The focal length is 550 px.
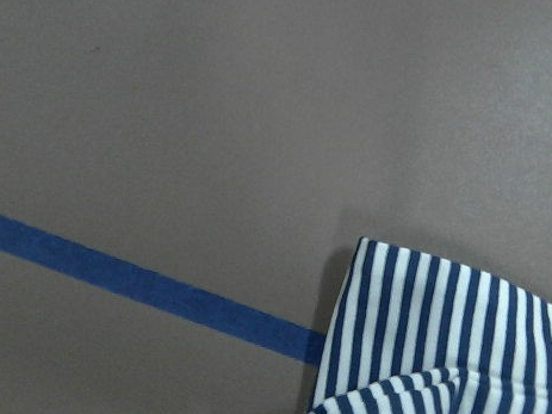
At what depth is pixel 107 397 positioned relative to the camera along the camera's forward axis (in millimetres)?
169

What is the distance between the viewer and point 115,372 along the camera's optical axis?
171 millimetres

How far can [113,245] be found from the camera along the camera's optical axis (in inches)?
6.95

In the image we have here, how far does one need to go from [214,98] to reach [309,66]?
0.034m

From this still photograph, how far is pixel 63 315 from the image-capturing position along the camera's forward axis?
172 mm

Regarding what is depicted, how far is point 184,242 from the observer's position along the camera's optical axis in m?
0.178

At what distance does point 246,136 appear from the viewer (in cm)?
18.4

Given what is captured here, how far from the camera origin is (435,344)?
0.170 m

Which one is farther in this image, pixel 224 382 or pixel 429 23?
pixel 429 23

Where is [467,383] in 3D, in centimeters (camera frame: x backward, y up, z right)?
(-16.7, -5.3, 5.8)

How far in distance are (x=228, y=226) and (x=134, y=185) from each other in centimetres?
3.3

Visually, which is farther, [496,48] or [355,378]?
[496,48]

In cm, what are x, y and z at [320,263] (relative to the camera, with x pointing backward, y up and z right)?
(-17.9, -1.8, 1.4)

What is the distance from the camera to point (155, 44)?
0.612 feet

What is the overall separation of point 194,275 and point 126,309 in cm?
2.3

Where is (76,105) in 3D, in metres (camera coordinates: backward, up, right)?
(-0.182, 0.033, -0.065)

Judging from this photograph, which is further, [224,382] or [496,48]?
[496,48]

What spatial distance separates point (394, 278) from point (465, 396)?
0.133ft

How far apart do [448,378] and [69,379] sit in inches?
4.48

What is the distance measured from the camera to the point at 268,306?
0.176m

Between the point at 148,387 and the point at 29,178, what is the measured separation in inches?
2.96
